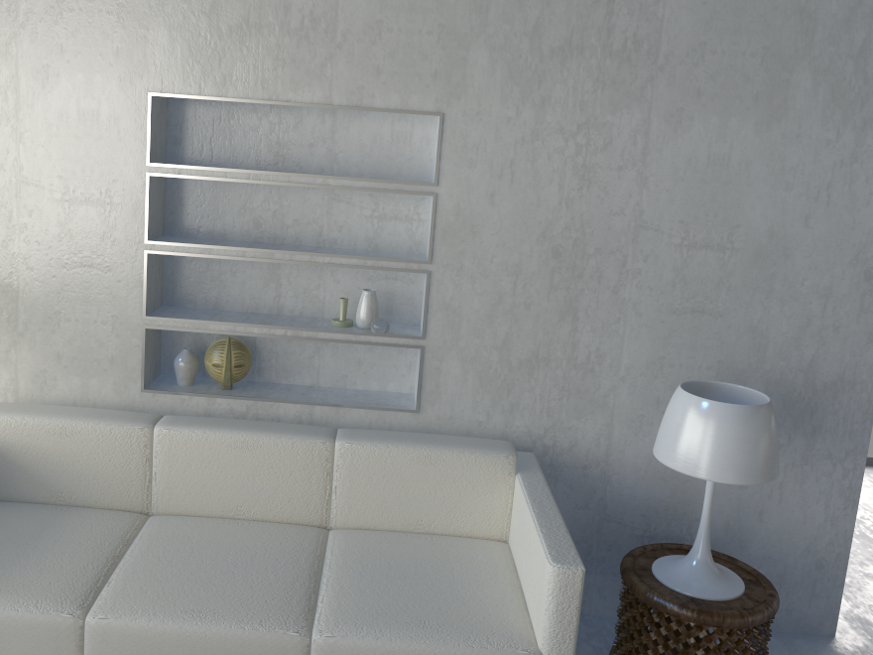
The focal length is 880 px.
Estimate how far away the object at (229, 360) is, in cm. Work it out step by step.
Edges: (226, 338), (226, 388)
True span ≈ 17.5 cm
Span in the image = 388 - 338 = 50 px
Distance from the camera = focal length · true span / span in the image = 880 · 17.5 / 50 = 308.0 cm
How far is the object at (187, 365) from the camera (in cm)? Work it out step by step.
Edges: (186, 349), (186, 387)
True span ≈ 13.3 cm
Span in the image = 387 - 349 = 38 px
Distance from the camera = focal length · true span / span in the image = 880 · 13.3 / 38 = 308.0 cm
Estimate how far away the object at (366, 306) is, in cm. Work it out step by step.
Edges: (370, 288), (365, 329)
True span ≈ 13.9 cm
Span in the image = √((370 - 365)² + (329 - 288)²) = 41 px
Distance from the camera = focal length · true span / span in the image = 880 · 13.9 / 41 = 298.3 cm
